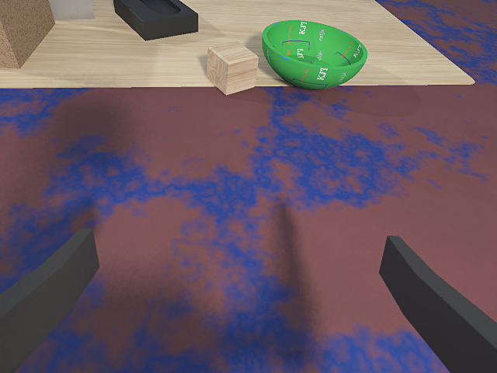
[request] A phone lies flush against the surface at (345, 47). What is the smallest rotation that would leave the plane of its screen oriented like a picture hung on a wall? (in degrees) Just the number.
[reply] 18
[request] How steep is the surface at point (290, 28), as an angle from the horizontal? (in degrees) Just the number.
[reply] 81
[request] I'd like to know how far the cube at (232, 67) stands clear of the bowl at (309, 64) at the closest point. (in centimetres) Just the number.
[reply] 1.2
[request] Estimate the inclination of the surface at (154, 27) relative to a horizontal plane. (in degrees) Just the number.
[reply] 90
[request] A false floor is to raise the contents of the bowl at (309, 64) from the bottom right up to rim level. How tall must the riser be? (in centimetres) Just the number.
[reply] 2.6
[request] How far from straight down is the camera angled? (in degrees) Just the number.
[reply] 43
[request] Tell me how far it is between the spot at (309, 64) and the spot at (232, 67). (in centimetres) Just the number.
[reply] 6.0
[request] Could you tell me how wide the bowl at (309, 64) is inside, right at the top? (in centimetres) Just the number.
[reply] 8.6
